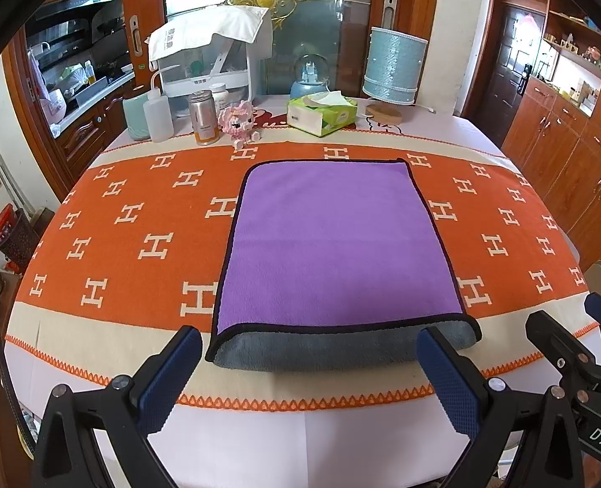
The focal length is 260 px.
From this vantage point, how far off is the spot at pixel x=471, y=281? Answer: About 29.1 cm.
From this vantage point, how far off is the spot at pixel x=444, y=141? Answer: About 54.0 cm.
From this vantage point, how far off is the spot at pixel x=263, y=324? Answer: About 23.6 cm.
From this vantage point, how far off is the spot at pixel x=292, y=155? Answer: About 45.4 cm.
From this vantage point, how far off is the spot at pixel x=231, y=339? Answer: About 22.4 cm.
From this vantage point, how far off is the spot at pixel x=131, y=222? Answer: About 34.8 cm.
